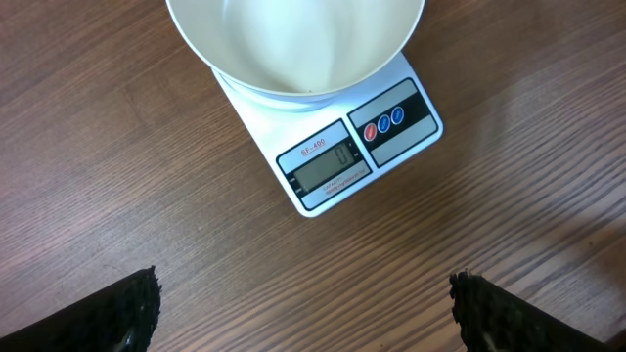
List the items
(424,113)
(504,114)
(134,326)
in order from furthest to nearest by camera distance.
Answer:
(504,114)
(424,113)
(134,326)

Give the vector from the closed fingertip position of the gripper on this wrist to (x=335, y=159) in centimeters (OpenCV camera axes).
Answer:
(1.9, -4.8, 18.2)

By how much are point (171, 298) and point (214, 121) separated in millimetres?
165

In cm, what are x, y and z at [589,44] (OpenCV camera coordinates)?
(27.6, -13.3, 31.5)

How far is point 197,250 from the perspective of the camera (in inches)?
11.28

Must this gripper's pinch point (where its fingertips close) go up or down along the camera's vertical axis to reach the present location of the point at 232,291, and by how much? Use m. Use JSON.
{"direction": "down", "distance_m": 0.070}

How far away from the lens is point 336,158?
277 mm

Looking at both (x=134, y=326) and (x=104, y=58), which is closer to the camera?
(x=134, y=326)

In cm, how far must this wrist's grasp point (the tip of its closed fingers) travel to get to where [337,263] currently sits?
20.4

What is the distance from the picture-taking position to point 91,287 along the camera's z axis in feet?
0.919

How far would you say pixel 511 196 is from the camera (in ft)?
0.995

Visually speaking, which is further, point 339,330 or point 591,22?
point 591,22

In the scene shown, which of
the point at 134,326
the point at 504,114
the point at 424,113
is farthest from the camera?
the point at 504,114

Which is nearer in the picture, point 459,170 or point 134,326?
point 134,326

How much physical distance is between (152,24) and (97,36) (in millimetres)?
51

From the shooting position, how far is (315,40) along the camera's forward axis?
0.861 ft

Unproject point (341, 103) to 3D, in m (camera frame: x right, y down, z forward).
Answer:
(0.024, -0.064, 0.275)

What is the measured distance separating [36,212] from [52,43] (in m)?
0.156

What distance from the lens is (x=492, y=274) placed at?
29.9 centimetres

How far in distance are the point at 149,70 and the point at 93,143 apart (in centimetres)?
8.3

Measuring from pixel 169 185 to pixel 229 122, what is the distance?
3.10 inches

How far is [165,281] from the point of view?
0.284 metres

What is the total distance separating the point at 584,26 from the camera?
0.316 m

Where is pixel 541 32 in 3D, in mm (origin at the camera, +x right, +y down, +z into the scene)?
(227, -144, 313)

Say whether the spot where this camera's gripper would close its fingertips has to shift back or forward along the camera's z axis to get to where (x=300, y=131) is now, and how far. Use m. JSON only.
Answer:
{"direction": "forward", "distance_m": 0.178}

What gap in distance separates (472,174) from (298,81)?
186mm

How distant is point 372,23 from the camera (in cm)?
25.3
